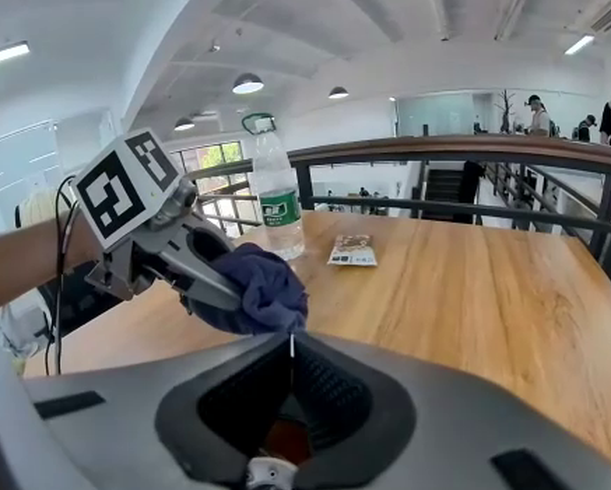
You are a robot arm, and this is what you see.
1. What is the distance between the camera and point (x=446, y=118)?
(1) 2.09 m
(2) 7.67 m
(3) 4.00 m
(3) 4.00 m
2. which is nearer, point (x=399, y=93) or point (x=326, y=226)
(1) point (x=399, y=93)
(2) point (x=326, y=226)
(2) point (x=326, y=226)
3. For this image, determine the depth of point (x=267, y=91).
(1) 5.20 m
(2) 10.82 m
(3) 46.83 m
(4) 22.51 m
(1) 5.20 m
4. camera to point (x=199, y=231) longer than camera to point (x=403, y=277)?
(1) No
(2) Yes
(1) No
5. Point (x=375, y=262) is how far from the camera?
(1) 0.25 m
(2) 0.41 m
(2) 0.41 m
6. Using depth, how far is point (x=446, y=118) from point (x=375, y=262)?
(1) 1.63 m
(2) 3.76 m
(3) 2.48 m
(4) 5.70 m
(4) 5.70 m
